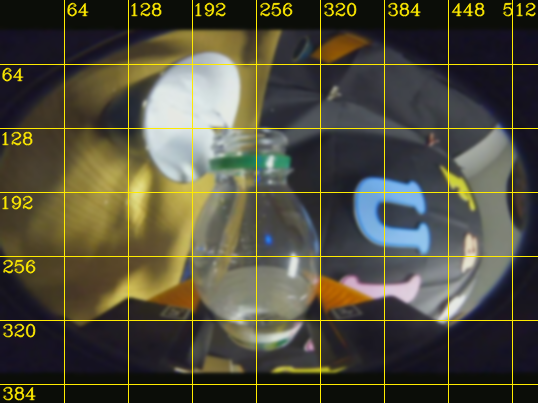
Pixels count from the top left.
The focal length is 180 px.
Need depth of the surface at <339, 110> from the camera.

17.3 inches

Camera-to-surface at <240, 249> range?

2.7 inches

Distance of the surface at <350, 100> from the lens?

16.8 inches

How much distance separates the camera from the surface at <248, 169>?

2.7 inches

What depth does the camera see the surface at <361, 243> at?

16.6 inches

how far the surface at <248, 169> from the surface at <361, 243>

18.1 inches

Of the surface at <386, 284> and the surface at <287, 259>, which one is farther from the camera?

the surface at <386, 284>

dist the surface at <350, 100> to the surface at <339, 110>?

2.7 inches

